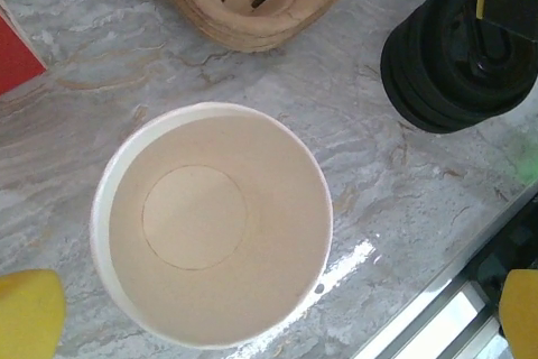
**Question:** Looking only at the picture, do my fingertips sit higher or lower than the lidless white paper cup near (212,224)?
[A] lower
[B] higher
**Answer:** [A] lower

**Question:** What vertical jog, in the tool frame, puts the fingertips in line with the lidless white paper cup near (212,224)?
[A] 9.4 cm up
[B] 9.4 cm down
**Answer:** [B] 9.4 cm down

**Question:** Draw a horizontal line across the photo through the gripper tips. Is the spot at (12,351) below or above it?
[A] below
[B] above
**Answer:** [A] below

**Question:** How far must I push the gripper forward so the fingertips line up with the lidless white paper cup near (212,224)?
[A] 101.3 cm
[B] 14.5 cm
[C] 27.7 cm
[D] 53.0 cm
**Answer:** [B] 14.5 cm

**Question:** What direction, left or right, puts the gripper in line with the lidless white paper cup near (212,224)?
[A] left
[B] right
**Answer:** [A] left

